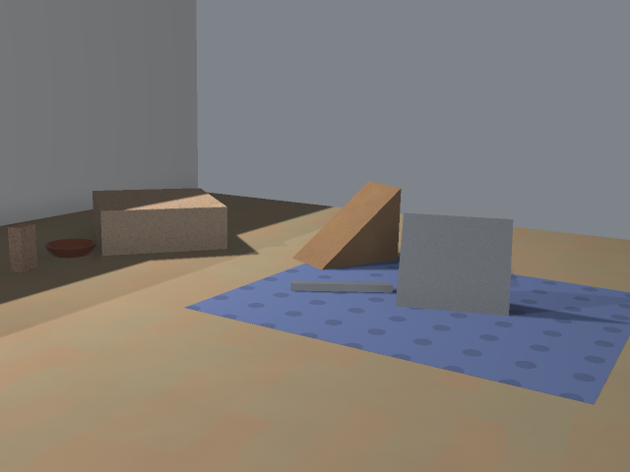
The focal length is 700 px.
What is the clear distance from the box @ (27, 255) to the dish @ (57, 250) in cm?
4.9 centimetres
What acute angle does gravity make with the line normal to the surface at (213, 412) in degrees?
0°
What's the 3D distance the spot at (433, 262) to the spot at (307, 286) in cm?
14.7 centimetres
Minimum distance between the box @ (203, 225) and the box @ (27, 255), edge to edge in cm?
9.1 centimetres
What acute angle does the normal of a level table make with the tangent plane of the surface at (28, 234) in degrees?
0°
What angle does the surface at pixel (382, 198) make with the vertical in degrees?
51°
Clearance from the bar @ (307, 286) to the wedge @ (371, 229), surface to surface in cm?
8.4 centimetres
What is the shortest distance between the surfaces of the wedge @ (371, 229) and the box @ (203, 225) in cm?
10.3 centimetres
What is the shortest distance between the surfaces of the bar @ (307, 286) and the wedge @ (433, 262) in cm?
0.9 centimetres
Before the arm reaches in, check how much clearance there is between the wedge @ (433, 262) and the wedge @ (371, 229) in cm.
13.2 centimetres
